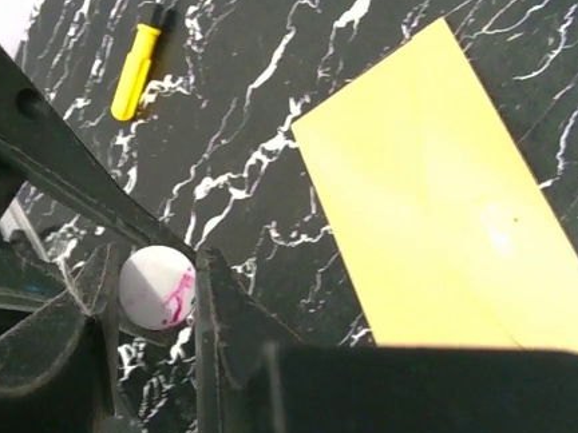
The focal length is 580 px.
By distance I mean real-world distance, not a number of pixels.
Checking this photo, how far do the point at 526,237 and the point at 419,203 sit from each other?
5.4 centimetres

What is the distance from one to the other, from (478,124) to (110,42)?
345 millimetres

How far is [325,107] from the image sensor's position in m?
0.36

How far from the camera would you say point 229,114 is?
0.41 m

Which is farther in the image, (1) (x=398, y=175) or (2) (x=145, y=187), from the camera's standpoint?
(2) (x=145, y=187)

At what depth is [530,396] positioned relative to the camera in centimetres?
3.5

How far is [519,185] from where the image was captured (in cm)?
29.7

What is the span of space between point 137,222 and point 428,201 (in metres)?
0.19

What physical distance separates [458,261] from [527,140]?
0.220 ft

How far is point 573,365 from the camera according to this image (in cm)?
3.7

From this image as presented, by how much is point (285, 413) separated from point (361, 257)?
31.5 centimetres

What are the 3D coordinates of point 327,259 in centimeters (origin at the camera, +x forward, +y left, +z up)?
(36.1, -2.1, -2.6)

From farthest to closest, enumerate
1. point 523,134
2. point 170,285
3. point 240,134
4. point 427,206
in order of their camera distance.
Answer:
1. point 240,134
2. point 427,206
3. point 523,134
4. point 170,285

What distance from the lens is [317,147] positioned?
1.200 feet

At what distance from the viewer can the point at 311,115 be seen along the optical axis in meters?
0.37

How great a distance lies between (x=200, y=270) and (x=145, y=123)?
1.241ft

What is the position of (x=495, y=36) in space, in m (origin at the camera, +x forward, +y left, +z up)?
(0.308, -0.102, 0.091)

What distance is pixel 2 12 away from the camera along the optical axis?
0.63 meters

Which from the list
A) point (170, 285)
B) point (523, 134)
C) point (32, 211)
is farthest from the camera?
point (32, 211)

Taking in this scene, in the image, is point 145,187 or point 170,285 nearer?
point 170,285

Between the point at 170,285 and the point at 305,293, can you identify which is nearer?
the point at 170,285

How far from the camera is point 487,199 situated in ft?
1.00

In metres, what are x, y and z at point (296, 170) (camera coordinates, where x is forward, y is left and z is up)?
(0.378, -0.003, 0.030)
